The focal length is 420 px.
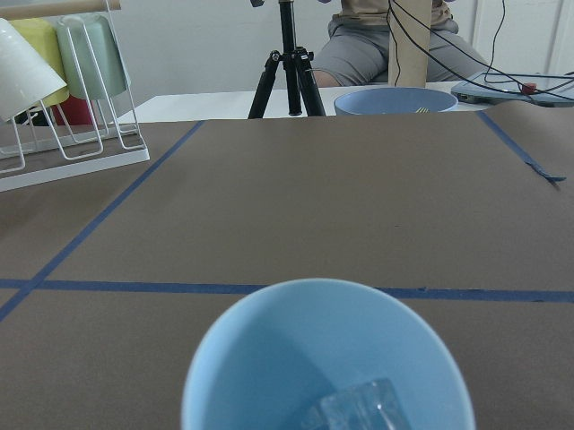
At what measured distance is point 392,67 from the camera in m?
1.13

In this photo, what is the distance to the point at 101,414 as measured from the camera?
0.654ft

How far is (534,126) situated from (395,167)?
212 millimetres

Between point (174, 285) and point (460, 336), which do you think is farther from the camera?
point (174, 285)

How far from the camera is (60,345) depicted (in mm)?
242

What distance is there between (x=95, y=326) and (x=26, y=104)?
280 millimetres

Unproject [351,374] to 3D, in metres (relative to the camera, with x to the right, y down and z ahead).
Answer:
(0.028, 0.070, 0.185)

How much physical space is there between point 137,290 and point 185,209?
4.58 inches

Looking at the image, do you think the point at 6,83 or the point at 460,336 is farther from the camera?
the point at 6,83

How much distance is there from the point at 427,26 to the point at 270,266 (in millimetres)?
994

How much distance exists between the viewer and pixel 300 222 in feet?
1.13

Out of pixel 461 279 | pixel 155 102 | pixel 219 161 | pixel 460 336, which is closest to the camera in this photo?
pixel 460 336

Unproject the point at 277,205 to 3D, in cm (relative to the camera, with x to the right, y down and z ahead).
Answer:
(-0.9, -1.1, 37.6)

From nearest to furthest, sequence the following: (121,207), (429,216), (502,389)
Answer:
(502,389)
(429,216)
(121,207)

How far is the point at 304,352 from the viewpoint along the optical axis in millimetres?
188

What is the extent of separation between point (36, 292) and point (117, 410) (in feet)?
0.44

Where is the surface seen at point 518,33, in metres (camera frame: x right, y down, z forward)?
(1.219, -0.970, 2.186)

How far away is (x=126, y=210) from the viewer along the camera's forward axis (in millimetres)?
391

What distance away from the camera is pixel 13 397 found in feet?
0.69

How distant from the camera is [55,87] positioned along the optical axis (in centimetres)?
42.9

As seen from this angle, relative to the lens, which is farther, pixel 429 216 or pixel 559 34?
pixel 559 34

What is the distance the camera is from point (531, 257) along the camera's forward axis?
0.28 metres

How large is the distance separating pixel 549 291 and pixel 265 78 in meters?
0.52
